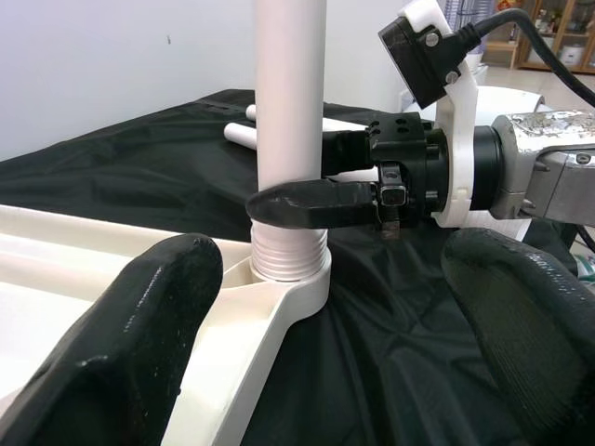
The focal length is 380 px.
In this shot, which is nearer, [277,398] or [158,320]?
[158,320]

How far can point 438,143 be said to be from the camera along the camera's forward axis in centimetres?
20.2

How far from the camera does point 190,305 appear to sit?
0.079 meters

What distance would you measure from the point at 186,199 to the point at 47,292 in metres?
0.167

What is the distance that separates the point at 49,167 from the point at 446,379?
0.537 metres

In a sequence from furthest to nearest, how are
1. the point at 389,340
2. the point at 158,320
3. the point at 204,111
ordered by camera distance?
1. the point at 204,111
2. the point at 389,340
3. the point at 158,320

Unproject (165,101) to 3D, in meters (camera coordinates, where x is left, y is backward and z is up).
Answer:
(0.252, -0.705, 0.223)

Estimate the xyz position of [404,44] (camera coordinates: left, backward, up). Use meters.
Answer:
(-0.048, -0.177, 0.083)

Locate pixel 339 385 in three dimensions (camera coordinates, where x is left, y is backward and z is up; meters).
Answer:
(-0.023, -0.230, -0.100)

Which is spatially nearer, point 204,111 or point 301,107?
point 301,107

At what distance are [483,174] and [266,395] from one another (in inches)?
6.90

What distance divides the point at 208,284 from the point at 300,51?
0.444ft

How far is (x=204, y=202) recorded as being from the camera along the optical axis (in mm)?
398

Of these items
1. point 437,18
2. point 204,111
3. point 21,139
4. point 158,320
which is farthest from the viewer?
point 204,111

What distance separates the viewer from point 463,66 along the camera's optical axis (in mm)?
176

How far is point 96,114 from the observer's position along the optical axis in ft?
1.925

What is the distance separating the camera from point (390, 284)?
28.5 cm

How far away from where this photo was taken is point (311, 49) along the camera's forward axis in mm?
183

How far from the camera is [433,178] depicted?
202 millimetres

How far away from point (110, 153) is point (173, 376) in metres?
0.562

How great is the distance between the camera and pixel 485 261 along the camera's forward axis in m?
0.081

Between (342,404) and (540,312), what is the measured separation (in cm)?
18.0
